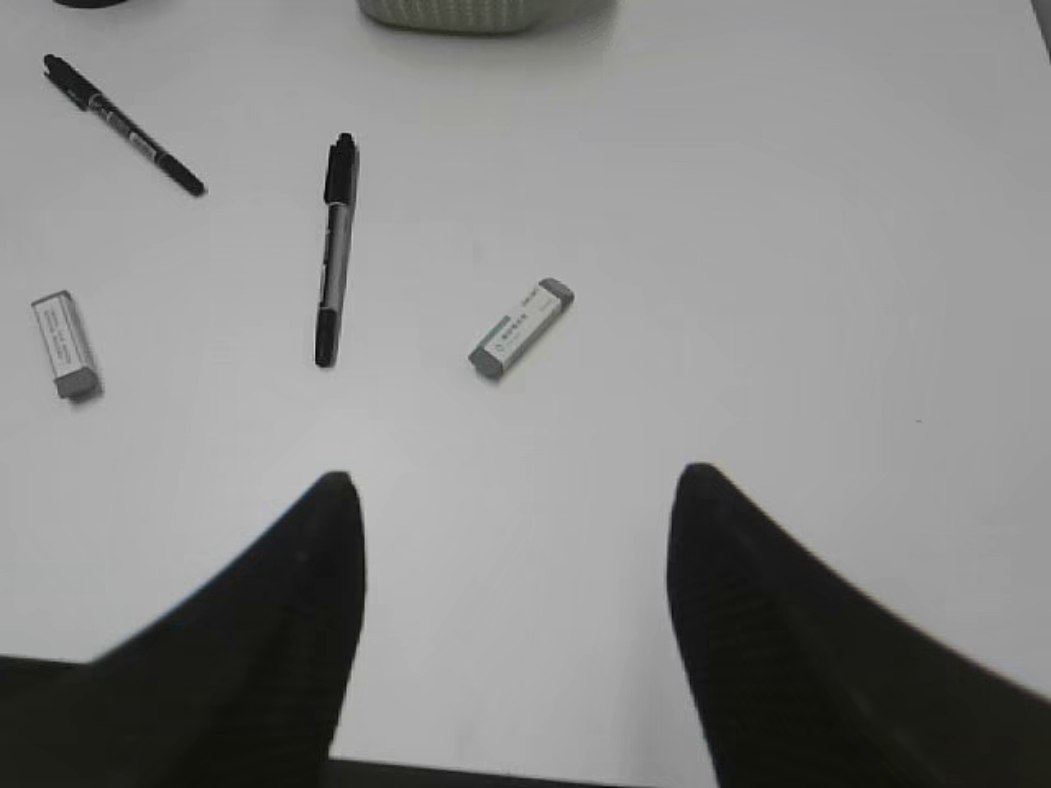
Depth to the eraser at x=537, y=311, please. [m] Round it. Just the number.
0.38
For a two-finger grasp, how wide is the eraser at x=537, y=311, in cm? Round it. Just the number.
2
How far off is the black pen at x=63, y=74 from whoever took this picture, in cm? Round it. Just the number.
46
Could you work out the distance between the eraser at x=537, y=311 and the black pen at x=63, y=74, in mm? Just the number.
308
